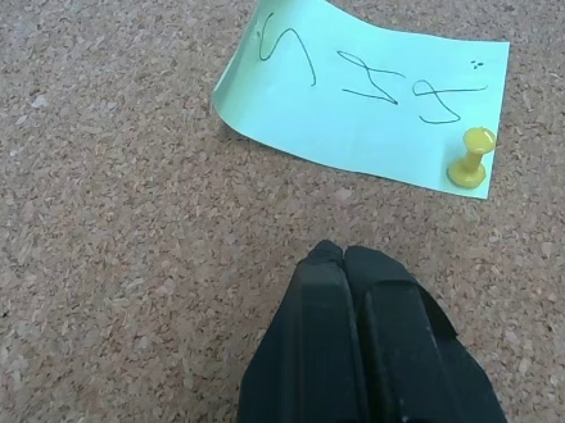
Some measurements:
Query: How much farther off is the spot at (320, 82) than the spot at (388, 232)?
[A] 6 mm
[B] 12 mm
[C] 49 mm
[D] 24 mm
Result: [D] 24 mm
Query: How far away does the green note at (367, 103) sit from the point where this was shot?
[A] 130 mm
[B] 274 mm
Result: [A] 130 mm
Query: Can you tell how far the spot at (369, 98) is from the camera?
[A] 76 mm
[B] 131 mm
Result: [B] 131 mm
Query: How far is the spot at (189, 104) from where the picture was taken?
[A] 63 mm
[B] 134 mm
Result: [B] 134 mm
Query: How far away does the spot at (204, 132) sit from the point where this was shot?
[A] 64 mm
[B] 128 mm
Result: [B] 128 mm
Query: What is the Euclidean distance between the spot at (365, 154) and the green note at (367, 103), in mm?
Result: 17 mm
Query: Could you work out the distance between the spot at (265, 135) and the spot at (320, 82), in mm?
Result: 23 mm
